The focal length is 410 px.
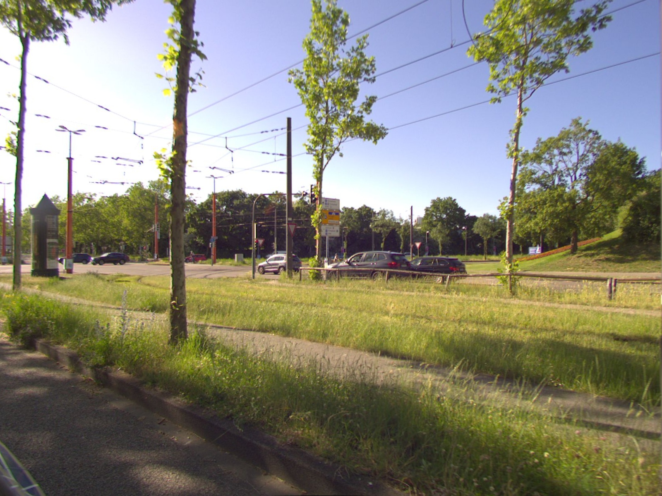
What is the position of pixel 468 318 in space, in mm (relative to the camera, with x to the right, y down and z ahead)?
(2865, 1424, 8693)

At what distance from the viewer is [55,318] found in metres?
7.90

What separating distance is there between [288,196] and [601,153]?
26829mm

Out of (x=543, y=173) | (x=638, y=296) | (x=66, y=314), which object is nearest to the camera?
(x=66, y=314)

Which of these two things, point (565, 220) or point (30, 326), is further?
point (565, 220)

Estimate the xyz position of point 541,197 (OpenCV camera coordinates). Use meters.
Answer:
(17.37, -4.03, 34.30)

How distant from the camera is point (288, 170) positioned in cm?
2147

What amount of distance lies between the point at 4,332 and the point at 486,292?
13.0 m

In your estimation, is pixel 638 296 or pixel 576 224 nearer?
pixel 638 296

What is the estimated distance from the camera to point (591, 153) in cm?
3764

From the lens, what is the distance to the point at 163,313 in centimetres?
990

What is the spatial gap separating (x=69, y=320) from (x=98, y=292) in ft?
19.8

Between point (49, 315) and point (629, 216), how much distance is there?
40364mm

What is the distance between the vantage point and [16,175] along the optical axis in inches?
444

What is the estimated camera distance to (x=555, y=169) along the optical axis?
3536 cm

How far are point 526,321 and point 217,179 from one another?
5643cm

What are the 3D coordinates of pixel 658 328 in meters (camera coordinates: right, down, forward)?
(5.55, 1.32, 7.09)

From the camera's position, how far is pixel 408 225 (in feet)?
250

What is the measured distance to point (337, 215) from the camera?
3650 cm

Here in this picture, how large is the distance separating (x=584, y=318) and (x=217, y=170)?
15.8 m

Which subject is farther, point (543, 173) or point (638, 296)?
point (543, 173)

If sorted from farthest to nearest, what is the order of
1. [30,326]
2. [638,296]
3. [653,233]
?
1. [653,233]
2. [638,296]
3. [30,326]

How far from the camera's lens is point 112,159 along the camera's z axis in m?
16.5
